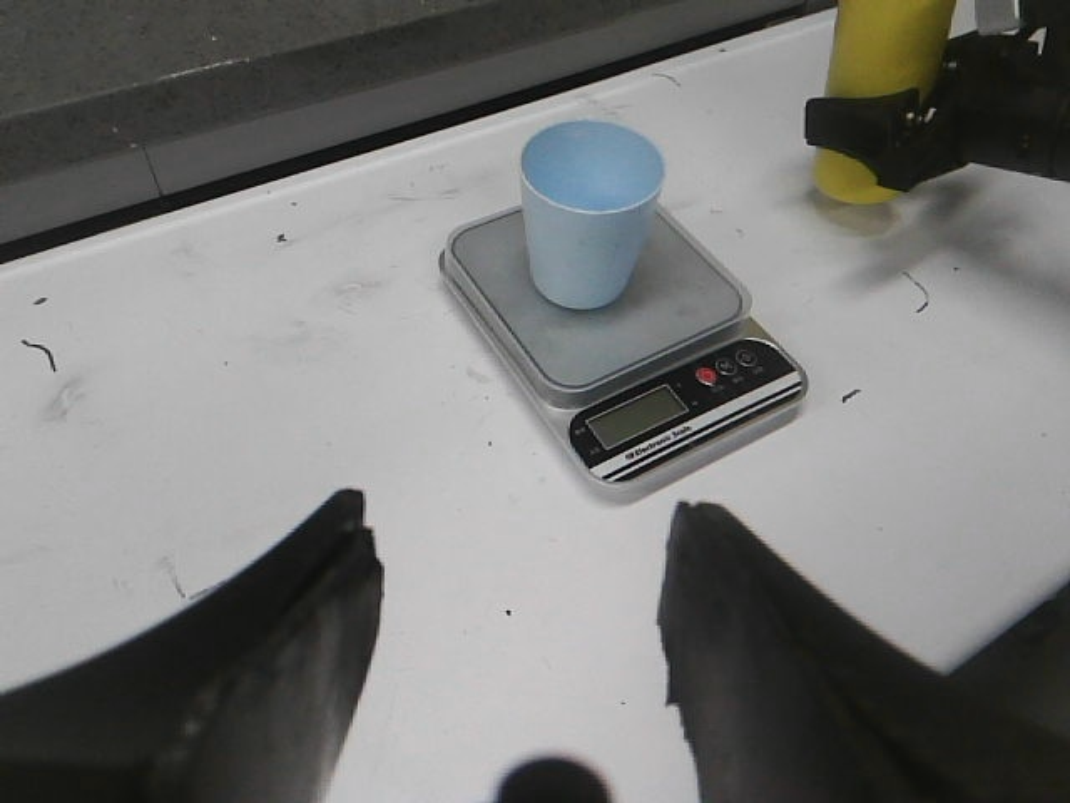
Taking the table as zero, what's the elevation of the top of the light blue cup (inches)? 4.8
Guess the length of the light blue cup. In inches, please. 4.0
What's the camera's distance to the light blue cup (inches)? 18.2
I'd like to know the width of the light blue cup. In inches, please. 2.6
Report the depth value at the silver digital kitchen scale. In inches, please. 17.8
